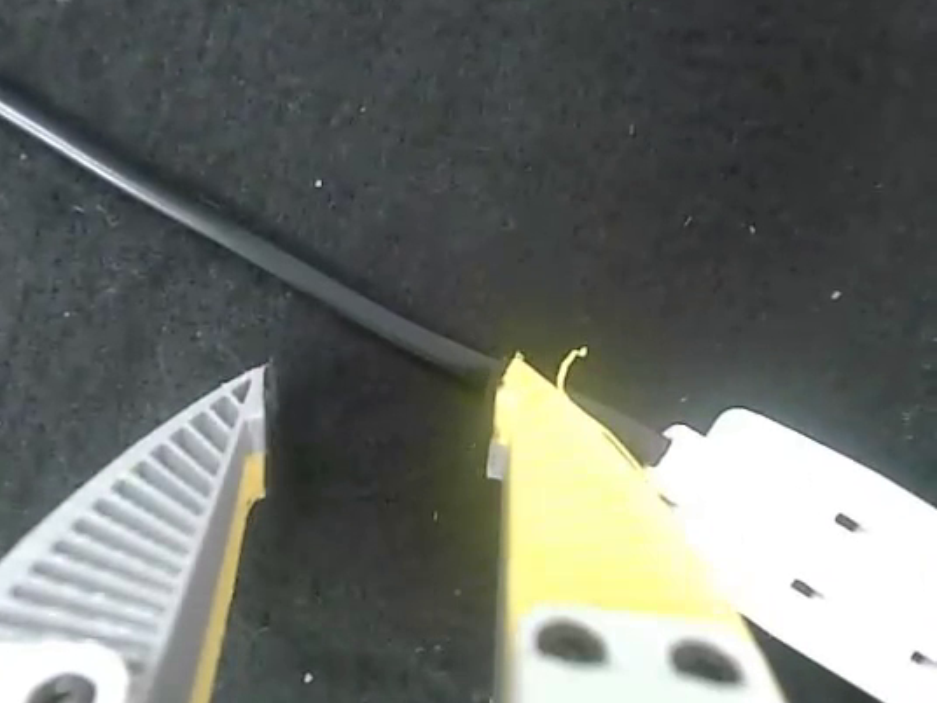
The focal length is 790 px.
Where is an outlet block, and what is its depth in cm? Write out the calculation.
Position in the image: (798, 520)
Opposite edges: (765, 629), (864, 468)
Apparent size = √((864 − 765)² + (629 − 468)²) = 189 px
Real size ≈ 3.2 cm
Distance from the camera = focal length × real size ÷ apparent size = 790 × 3.2 ÷ 189 = 13.4 cm
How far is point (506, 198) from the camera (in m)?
0.135
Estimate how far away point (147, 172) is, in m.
0.132
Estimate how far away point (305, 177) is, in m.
0.134
